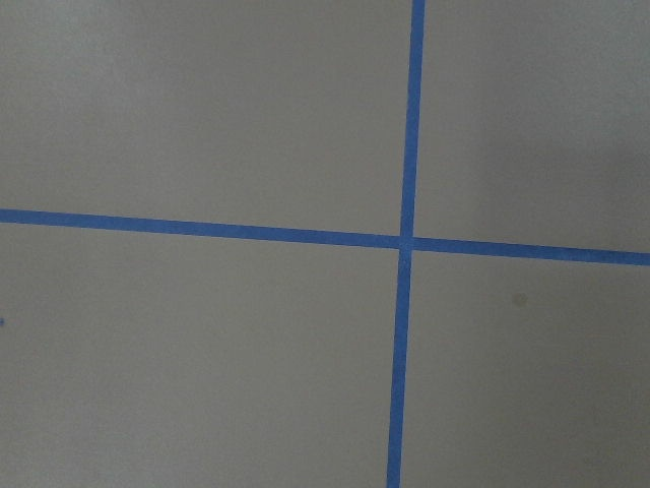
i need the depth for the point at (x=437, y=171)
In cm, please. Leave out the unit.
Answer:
36.2
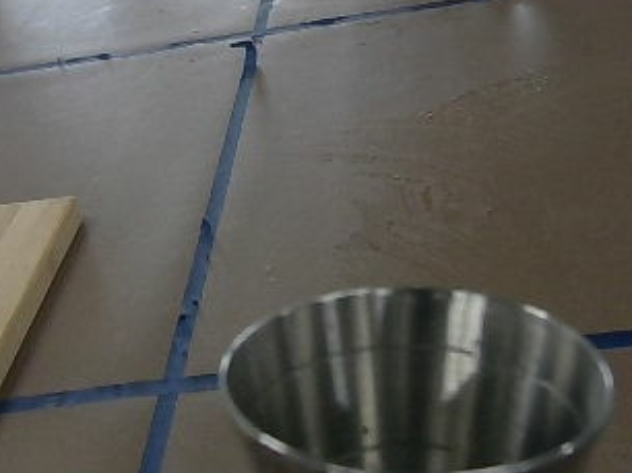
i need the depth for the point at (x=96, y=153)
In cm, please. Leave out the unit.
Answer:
67.1
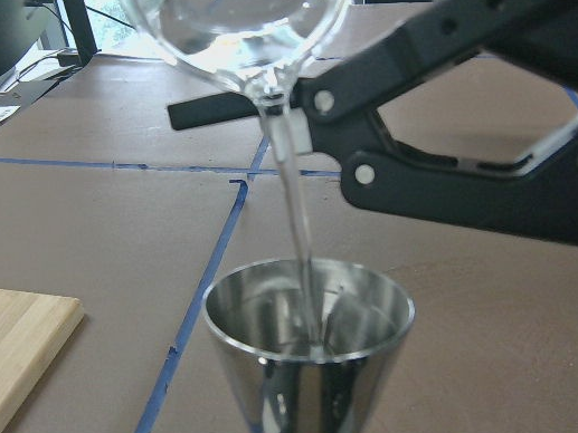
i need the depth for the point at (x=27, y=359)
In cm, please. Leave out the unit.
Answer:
35.7
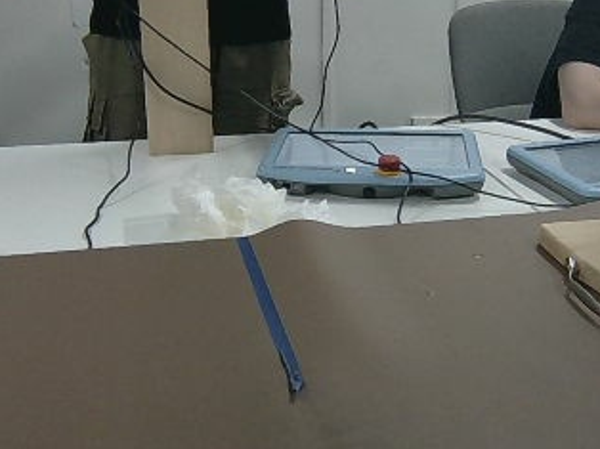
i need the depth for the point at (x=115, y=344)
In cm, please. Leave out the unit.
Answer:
57.7
